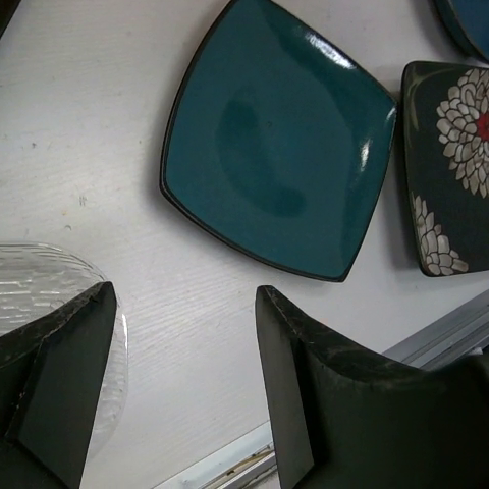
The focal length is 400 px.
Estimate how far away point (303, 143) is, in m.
0.311
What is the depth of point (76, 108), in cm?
26.0
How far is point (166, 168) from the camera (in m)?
0.258
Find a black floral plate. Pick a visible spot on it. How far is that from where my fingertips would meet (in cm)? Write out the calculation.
Where the fingertips would meet: at (183, 293), depth ≈ 14.9 cm
Black floral plate: at (467, 114), depth ≈ 39.1 cm
Forward = object depth − fingertip depth = 39.1 − 14.9 = 24.2 cm
Right of the fingertips ≈ 27.1 cm
Down from the fingertips ≈ -14.9 cm
Total distance = √(forward² + right² + down²) = √(24.2² + 27.1² + (-14.9)²) = 39.3 cm
